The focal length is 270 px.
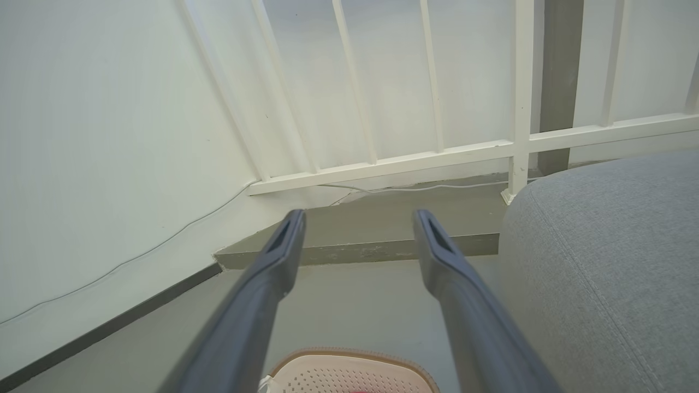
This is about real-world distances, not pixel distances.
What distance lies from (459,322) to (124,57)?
2.893 feet

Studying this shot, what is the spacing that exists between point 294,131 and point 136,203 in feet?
1.634

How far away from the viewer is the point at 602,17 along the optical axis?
58.4 cm

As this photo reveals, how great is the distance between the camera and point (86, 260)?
2.265 ft

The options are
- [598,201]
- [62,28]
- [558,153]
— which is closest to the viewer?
[598,201]

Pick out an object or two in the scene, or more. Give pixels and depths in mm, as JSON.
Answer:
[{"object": "basket", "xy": [350, 371], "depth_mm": 396}]

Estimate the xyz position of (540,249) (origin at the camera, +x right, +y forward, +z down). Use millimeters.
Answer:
(215, 297, 60)

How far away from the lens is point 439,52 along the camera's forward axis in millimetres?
758

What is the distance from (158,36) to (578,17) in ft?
3.409

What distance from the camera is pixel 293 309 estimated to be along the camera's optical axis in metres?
0.674

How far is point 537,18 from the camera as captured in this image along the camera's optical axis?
2.279 ft

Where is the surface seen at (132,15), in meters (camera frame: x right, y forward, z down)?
(-0.517, 0.612, -0.435)

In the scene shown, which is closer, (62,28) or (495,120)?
(62,28)

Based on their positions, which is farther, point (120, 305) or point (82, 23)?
point (120, 305)

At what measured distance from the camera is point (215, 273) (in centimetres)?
89.3

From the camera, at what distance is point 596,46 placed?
61.9cm

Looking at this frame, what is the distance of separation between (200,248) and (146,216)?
178 mm

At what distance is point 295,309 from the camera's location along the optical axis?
2.209 ft
